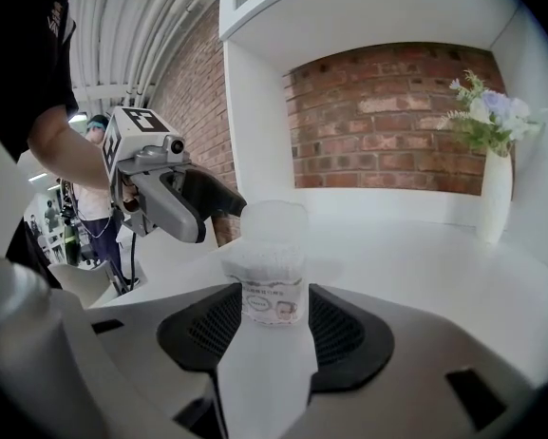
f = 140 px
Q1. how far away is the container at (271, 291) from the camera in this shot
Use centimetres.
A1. 10.7 centimetres

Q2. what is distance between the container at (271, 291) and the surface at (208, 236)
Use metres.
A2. 0.846 metres

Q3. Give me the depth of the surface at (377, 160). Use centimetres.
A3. 37.2 centimetres

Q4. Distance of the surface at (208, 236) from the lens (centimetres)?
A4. 84.8 centimetres

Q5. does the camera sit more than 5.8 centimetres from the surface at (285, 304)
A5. yes

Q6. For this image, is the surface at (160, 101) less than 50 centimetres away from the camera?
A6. no

